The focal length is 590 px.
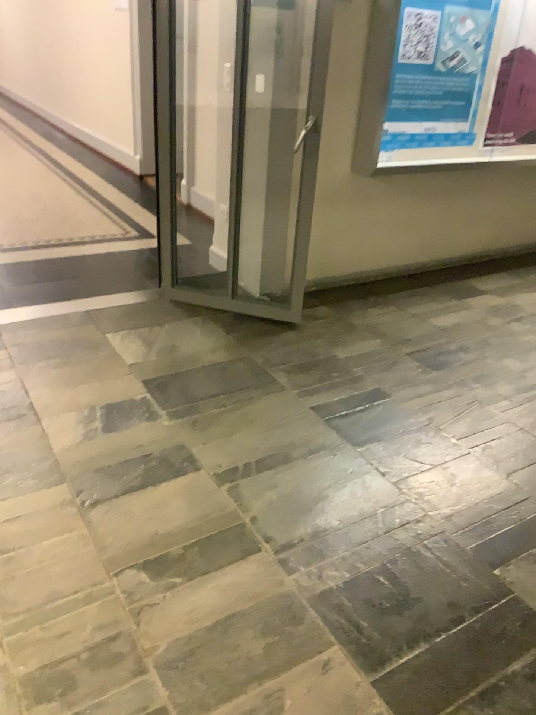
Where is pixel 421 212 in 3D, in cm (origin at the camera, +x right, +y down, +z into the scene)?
(106, -94, 406)

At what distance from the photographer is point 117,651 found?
152cm

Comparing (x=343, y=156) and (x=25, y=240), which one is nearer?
(x=343, y=156)

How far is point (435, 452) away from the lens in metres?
2.38

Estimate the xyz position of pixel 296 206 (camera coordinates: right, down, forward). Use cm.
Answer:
(16, -80, 331)

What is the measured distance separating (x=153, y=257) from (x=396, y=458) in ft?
7.05

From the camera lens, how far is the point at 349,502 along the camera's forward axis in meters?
2.08

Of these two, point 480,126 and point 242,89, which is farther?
point 480,126

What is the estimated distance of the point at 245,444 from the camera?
7.62 ft

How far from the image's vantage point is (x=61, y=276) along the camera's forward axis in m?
3.63

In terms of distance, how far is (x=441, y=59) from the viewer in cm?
353

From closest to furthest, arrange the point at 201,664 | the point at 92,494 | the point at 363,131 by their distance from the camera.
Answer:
the point at 201,664
the point at 92,494
the point at 363,131

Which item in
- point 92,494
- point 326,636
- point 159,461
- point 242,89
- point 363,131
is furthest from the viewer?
point 363,131

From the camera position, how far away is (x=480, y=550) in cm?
192

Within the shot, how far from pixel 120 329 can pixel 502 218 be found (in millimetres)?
3060

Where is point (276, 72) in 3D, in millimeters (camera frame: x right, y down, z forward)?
(49, -1439, 3088)

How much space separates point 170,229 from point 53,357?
1.19m

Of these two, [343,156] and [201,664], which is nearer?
[201,664]

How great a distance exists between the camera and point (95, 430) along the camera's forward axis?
233 centimetres

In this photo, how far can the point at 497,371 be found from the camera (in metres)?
2.99

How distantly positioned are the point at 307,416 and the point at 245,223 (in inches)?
52.6

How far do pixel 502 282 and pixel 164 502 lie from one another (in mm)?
3138

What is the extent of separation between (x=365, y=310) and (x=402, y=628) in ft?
7.34
